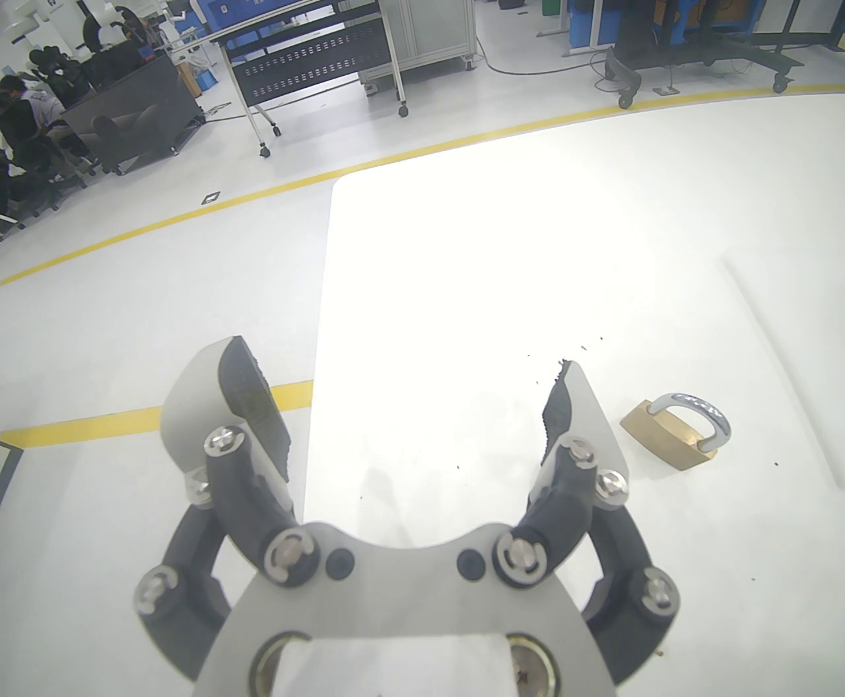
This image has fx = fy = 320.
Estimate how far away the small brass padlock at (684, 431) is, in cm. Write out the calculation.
Physical size ≈ 4.5 cm
Edge pixels: (652, 402), (712, 457)
Size in pixels = √((712 − 652)² + (457 − 402)²) = 81 px
Depth = focal length × physical size / size in pixels = 320 × 4.5 / 81 = 17.8 cm
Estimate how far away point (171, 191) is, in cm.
237.0
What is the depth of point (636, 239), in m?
0.29
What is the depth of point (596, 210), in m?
0.32
